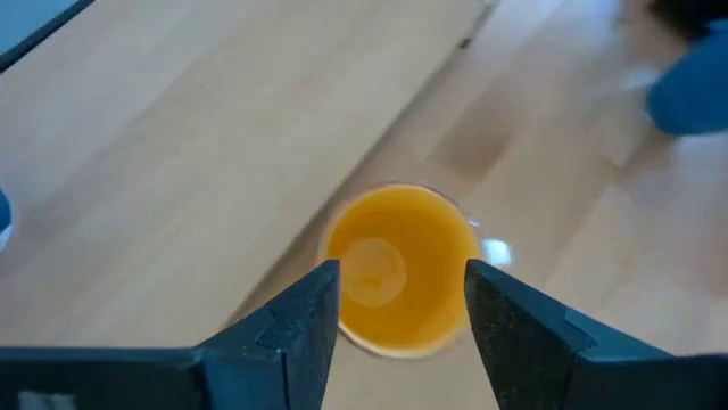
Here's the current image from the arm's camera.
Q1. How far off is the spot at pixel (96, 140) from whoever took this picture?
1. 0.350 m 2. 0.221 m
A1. 2

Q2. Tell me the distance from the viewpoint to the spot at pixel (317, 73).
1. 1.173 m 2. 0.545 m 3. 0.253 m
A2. 3

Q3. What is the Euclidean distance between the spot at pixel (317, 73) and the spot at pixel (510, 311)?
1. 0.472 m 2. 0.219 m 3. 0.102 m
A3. 2

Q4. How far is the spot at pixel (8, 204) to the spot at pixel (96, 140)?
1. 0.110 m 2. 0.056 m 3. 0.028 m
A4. 2

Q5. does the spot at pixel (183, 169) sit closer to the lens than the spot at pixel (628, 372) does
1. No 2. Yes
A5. 1

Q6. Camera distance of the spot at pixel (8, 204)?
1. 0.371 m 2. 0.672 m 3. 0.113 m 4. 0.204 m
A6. 4

